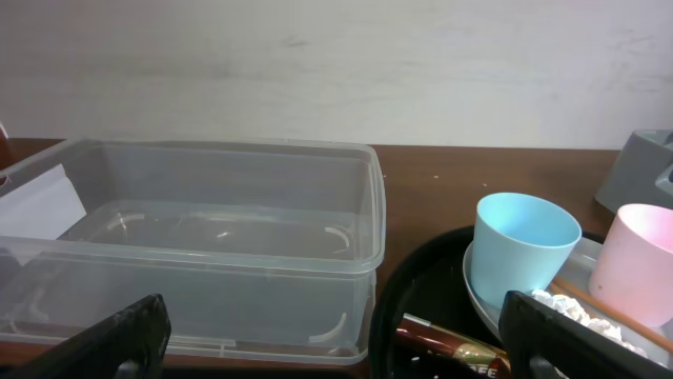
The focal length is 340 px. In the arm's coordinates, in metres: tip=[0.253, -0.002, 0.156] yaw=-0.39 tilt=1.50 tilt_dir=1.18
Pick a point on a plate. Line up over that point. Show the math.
Plate: at (578, 267)
Where the gripper would land: below the image
Offset right in the image ≈ 0.257 m
Offset up in the image ≈ 0.200 m
Image right, in the arm's axes = (cos(yaw), sin(yaw)) = (cos(-0.39), sin(-0.39)) = (0.925, -0.380)
Image up, in the arm's axes = (-sin(yaw), cos(yaw)) = (0.380, 0.925)
Move = offset right * image right + offset up * image up = 0.257 * (0.925, -0.380) + 0.200 * (0.380, 0.925) = (0.314, 0.087) m
Goal = tip + move = (0.253, -0.002) + (0.314, 0.087) = (0.567, 0.085) m
Length of the move = sqrt(0.314^2 + 0.087^2) = 0.326 m
Lined up to begin with (within 0.02 m)? 0.326 >= 0.02, so no
